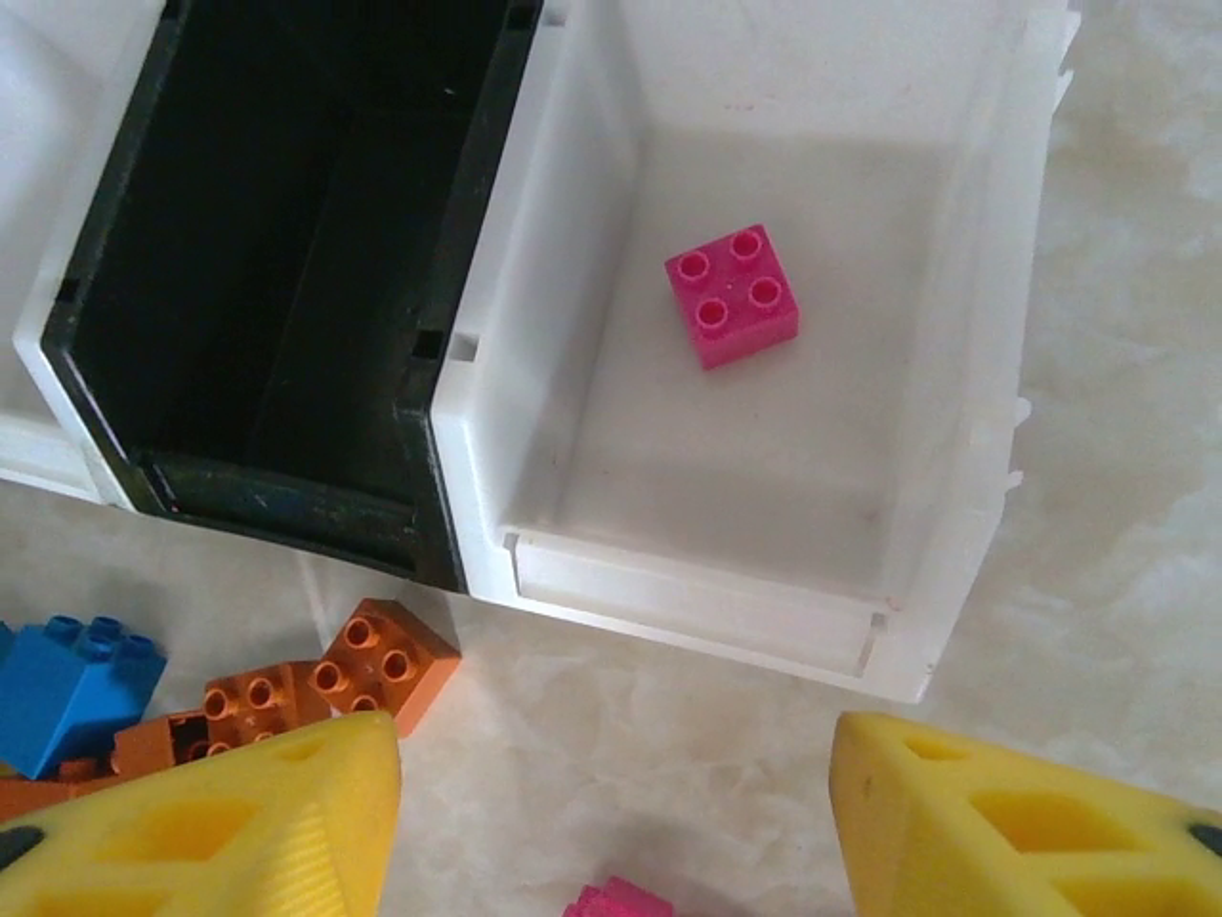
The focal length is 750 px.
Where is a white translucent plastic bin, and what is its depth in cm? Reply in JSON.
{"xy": [787, 507], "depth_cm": 22.5}
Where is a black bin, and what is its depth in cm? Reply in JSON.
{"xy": [252, 316], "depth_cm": 26.2}
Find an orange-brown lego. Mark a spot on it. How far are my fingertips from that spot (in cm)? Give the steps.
Where the fingertips would meet: pixel (616, 750), depth: about 9.3 cm
Orange-brown lego: pixel (388, 663), depth: about 22.1 cm
Ahead = object depth - fingertip depth = 22.1 - 9.3 = 12.8 cm
Right of the fingertips: about -6.6 cm
Down from the fingertips: about 2.3 cm
Total distance = sqrt(ahead^2 + right^2 + down^2) = sqrt(12.8^2 + (-6.6)^2 + 2.3^2) = 14.6 cm
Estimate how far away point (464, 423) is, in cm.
17.0
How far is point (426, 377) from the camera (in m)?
0.174
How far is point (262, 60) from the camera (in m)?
0.245
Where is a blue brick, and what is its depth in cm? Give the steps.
Position in the image: (79, 682)
Opposite edges: (83, 625), (83, 755)
Apparent size = 755 - 625 = 130 px
Real size: about 4.2 cm
Depth = focal length * real size / apparent size = 750 * 4.2 / 130 = 24.2 cm
